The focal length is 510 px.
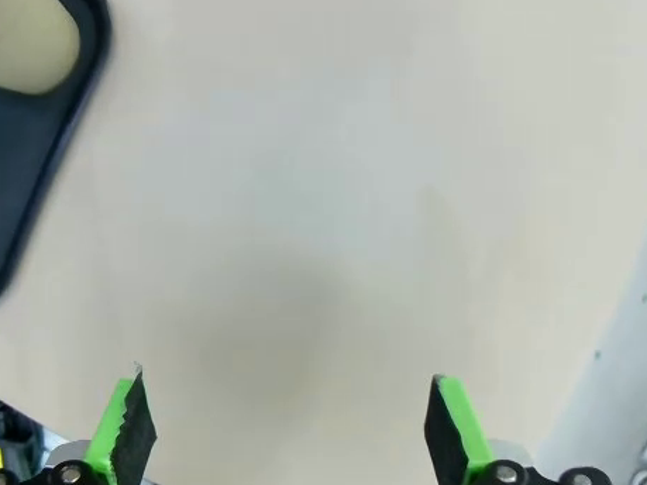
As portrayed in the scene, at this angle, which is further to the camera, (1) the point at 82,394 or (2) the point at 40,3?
(1) the point at 82,394

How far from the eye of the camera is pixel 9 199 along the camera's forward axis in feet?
1.014

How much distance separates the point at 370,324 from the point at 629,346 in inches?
51.92

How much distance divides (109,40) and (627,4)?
41.0 centimetres

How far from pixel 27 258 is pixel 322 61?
24.5 cm

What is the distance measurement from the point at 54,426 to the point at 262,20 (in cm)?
33.0

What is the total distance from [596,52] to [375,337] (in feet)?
0.929

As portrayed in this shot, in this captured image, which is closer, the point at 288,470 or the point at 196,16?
the point at 196,16

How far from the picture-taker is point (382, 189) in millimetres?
341

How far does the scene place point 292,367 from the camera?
1.136ft

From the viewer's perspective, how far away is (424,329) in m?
0.355

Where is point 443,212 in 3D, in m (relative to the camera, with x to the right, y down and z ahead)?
(0.083, -0.021, 0.348)

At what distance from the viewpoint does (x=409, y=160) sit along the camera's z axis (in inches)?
13.44

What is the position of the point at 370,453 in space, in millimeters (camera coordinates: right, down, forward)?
(37, 157, 360)

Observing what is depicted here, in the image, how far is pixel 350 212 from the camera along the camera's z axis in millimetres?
340

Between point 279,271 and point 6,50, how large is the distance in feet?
0.714

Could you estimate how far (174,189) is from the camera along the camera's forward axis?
32.5cm

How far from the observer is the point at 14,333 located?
32.0 centimetres

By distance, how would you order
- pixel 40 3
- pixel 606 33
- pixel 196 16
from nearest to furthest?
pixel 40 3 < pixel 196 16 < pixel 606 33

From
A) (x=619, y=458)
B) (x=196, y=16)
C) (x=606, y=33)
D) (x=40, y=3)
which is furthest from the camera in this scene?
(x=619, y=458)

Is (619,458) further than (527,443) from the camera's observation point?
Yes

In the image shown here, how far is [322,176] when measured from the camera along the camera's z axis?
336 millimetres

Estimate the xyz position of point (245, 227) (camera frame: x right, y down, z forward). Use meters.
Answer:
(-0.051, -0.010, 0.333)
